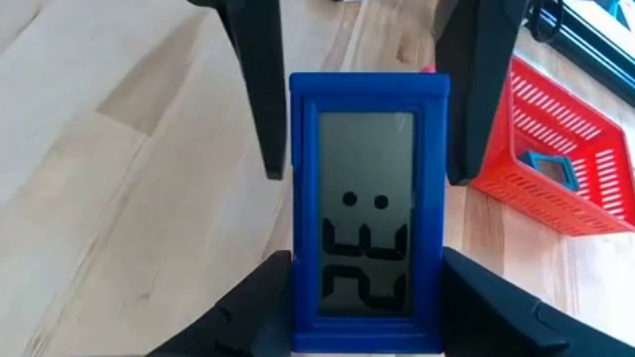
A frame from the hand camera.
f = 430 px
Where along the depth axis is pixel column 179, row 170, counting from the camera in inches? 9.7
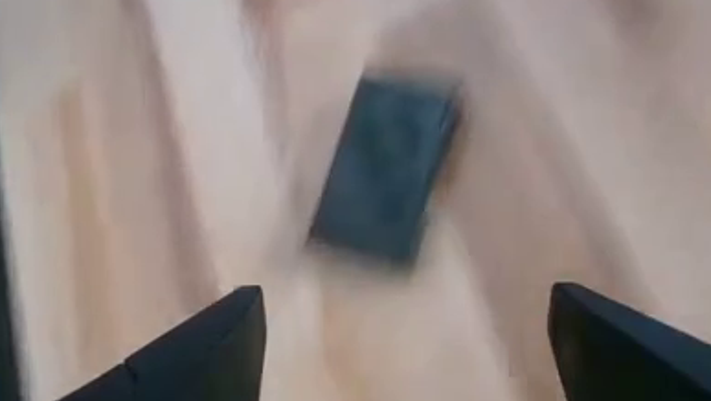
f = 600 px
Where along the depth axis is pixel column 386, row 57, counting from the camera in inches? 8.6
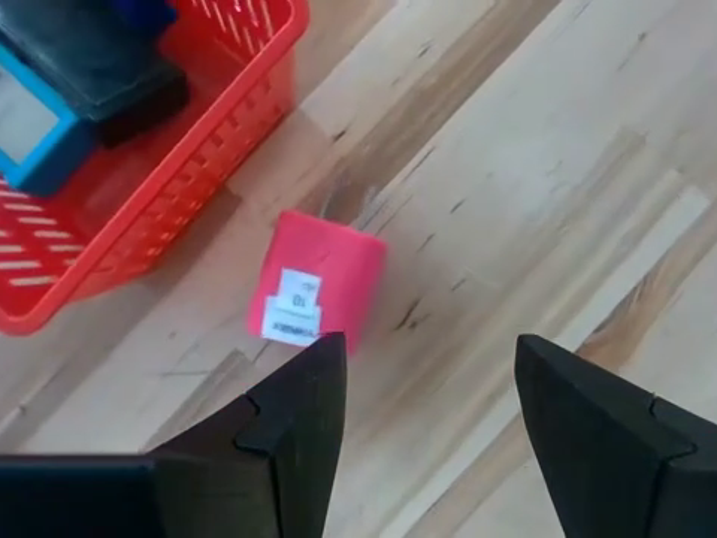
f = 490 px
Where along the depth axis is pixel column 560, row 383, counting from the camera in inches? 3.0
